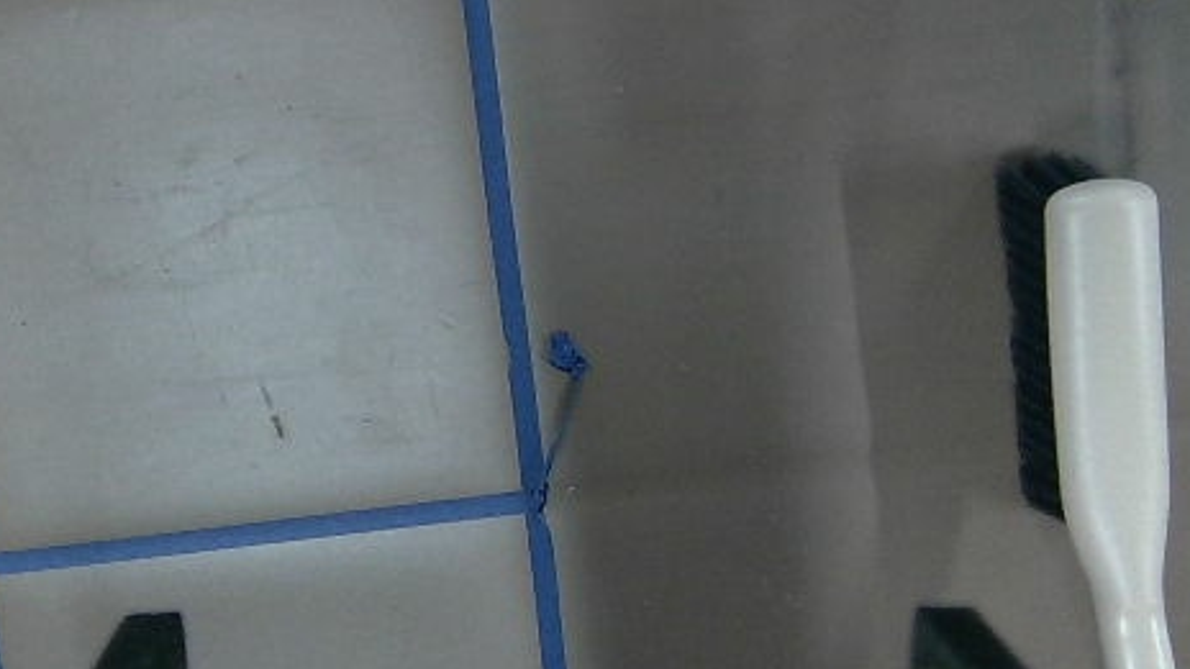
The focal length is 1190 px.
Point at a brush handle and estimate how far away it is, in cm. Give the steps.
Pixel: (1101, 221)
Edges: (1060, 475), (1167, 468)
Span in the image = sqrt((1167 - 1060)^2 + (475 - 468)^2) = 107 px
Physical span: about 3.7 cm
Distance = focal length * physical span / span in the image = 1190 * 3.7 / 107 = 41.1 cm
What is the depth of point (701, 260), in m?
0.478
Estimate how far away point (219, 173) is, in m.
0.476
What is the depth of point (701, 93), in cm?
46.8
